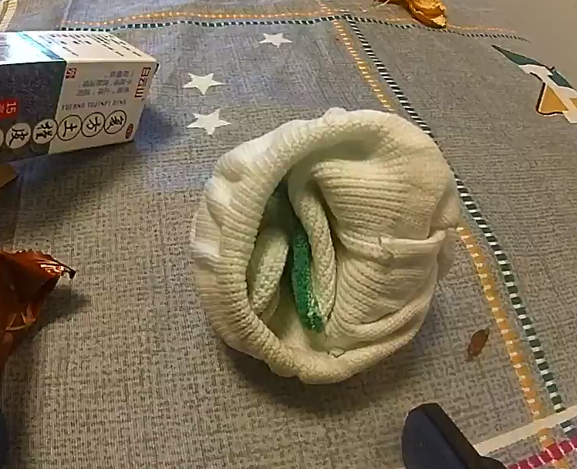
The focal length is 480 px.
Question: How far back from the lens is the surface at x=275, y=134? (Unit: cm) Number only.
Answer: 10.2

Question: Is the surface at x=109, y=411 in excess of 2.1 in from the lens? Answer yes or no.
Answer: yes

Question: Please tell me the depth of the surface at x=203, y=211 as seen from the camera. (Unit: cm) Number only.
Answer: 11.4

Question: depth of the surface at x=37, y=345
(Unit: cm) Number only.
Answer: 11.5

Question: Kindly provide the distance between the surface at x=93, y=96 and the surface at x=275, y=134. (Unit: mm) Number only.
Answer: 79

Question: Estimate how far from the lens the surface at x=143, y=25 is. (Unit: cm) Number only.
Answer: 23.6

